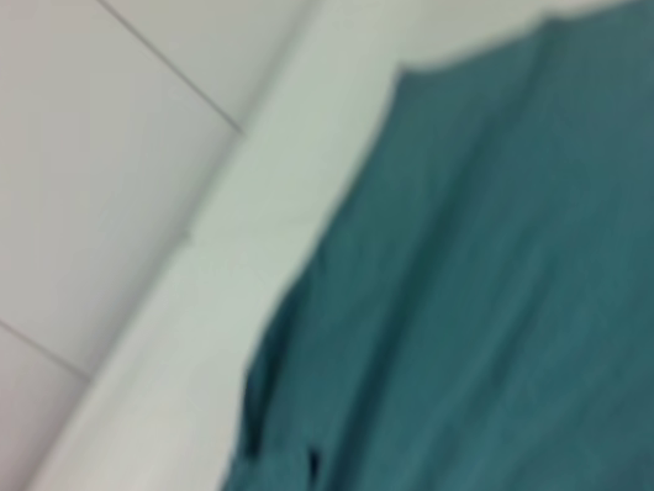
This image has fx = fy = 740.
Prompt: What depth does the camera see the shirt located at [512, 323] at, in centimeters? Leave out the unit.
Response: 44.0

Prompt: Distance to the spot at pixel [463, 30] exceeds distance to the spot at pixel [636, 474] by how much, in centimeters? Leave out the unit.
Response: 42.9

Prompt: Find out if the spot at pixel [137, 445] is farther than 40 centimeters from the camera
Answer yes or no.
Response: yes

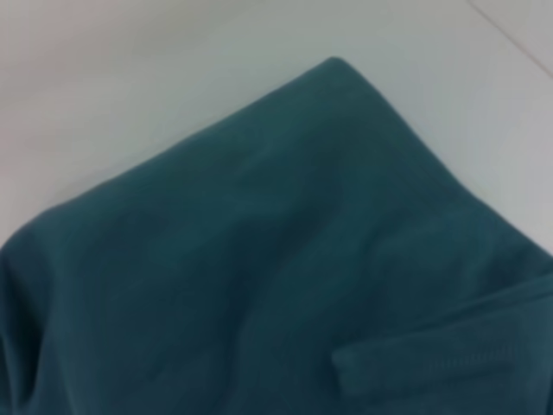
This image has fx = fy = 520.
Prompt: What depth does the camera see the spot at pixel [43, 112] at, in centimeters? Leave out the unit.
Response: 28.7

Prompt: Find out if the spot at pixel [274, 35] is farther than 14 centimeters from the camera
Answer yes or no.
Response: yes

